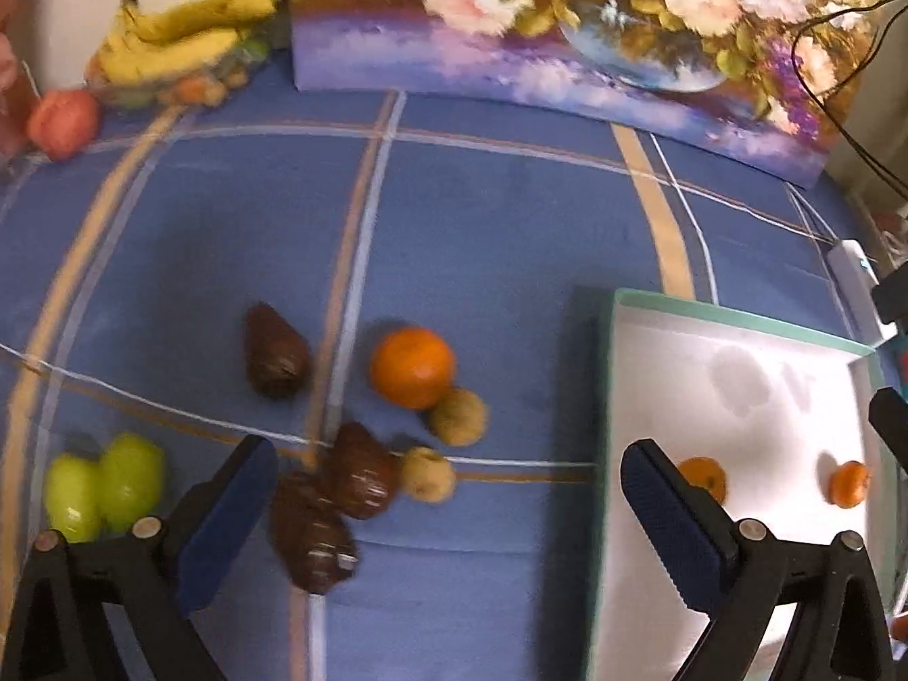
**Question:** If this photo were cut into a left photo and a right photo, which one, right or left, would the green fruit located at (132, 465) mostly fit into?
**Answer:** Left

**Question:** Sliding the white tray located at (760, 395) straight sideways out of the frame, which way is the longer trip, left or right?
**Answer:** Left

**Question:** To approach the orange located at (414, 364) from the side away from the green fruit located at (132, 465), do I come in from the right or left, in the camera view?
**Answer:** Right

